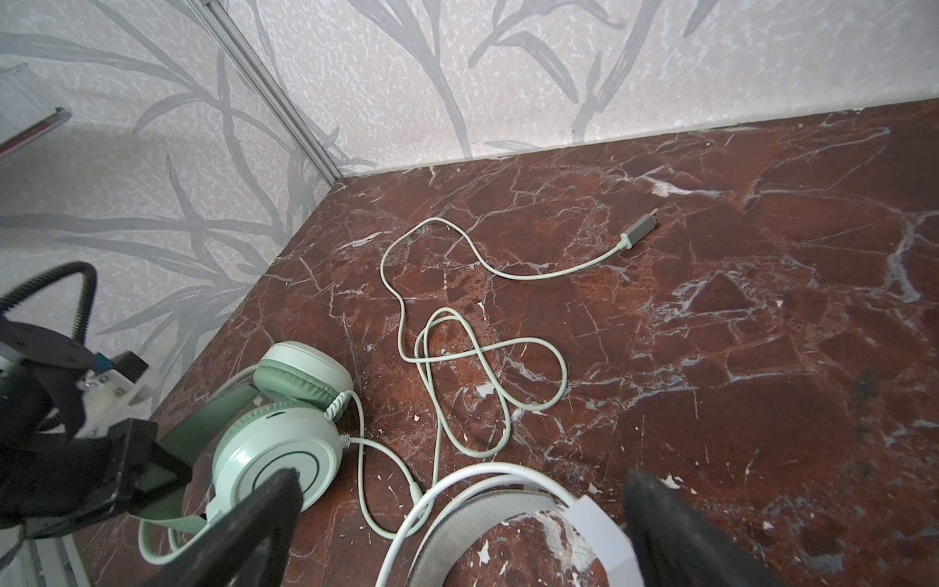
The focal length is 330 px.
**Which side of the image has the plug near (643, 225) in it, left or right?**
right

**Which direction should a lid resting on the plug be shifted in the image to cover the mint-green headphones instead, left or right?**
left

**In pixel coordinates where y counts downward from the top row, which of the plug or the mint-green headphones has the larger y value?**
the mint-green headphones

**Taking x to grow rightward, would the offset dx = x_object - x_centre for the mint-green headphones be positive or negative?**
negative

